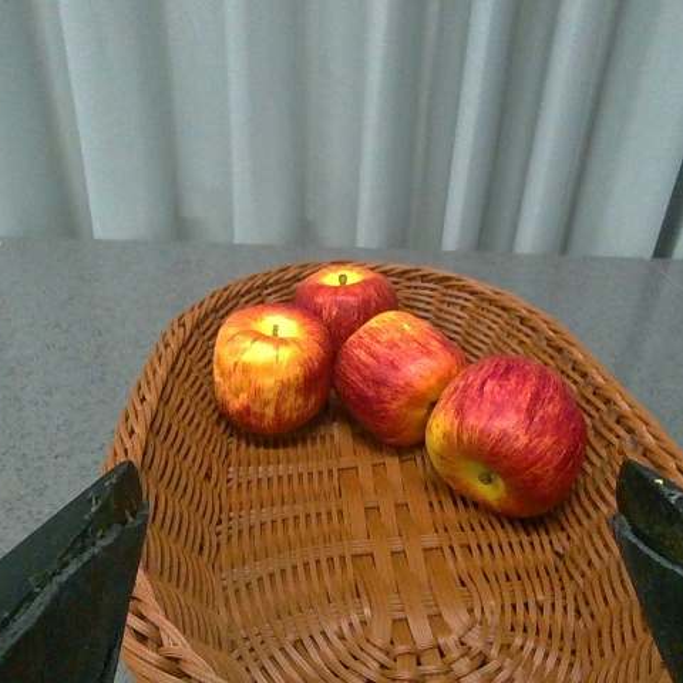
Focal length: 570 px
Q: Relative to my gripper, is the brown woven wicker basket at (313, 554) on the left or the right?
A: Left!
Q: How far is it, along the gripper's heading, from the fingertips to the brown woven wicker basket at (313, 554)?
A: 97 mm or so.
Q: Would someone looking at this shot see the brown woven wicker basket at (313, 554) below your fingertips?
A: Yes.
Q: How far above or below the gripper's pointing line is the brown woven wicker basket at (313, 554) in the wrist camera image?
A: A correction of 138 mm down.
